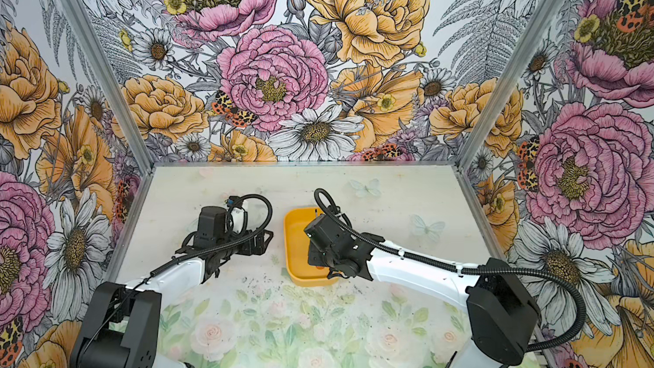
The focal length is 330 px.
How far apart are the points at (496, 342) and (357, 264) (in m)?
0.238
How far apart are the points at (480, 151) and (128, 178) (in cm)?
124.3
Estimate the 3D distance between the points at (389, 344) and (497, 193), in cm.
62.6
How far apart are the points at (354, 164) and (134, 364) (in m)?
1.019
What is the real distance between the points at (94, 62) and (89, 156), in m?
0.264
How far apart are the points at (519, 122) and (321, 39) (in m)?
0.631
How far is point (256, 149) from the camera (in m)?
1.234
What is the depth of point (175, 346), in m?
0.831
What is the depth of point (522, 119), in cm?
96.7
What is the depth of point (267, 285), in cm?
93.5
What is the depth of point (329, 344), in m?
0.832
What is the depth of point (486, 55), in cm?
96.4
